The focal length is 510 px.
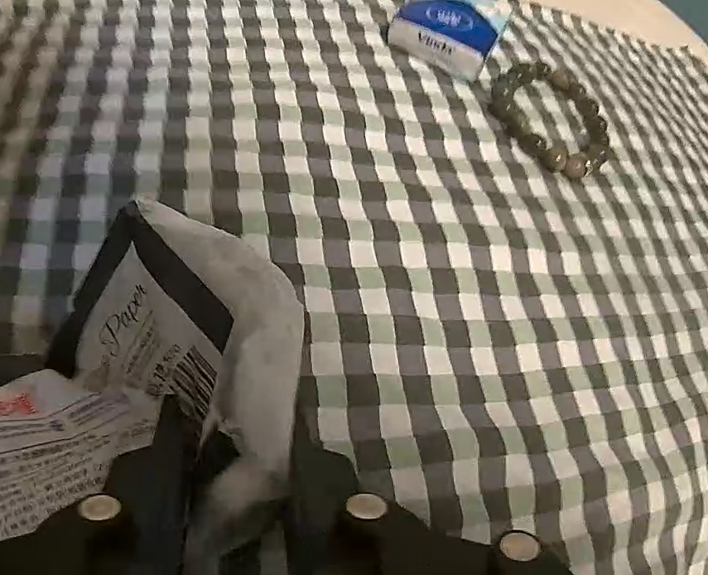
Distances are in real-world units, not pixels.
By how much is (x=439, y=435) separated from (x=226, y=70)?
0.583 ft

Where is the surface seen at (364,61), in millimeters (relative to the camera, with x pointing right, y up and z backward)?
(10, 112, -240)

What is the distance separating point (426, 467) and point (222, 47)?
0.204m

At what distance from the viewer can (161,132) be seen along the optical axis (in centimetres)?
18.5

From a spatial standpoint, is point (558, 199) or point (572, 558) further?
point (558, 199)

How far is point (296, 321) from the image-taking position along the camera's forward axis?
110 millimetres

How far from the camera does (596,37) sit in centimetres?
32.2

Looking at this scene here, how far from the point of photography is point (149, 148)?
179 millimetres

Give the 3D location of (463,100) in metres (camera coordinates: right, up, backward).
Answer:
(0.058, 0.091, -0.241)

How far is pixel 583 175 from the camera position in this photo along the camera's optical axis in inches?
9.21

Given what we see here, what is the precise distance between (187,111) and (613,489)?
0.216 meters

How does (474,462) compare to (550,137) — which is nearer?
(474,462)

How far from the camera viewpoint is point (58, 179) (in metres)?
0.162

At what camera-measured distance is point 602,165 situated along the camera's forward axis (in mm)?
247

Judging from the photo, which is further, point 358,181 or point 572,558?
point 358,181

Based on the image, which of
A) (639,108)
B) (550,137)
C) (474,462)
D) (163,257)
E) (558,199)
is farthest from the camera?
(639,108)

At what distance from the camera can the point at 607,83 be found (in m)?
0.285

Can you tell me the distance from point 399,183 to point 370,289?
0.174 feet

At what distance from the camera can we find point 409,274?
7.01 inches

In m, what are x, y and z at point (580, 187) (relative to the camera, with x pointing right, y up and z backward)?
(0.115, 0.047, -0.232)

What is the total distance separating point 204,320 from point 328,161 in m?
0.108

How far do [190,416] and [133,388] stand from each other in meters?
0.021

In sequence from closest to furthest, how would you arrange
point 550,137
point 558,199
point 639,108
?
point 558,199, point 550,137, point 639,108
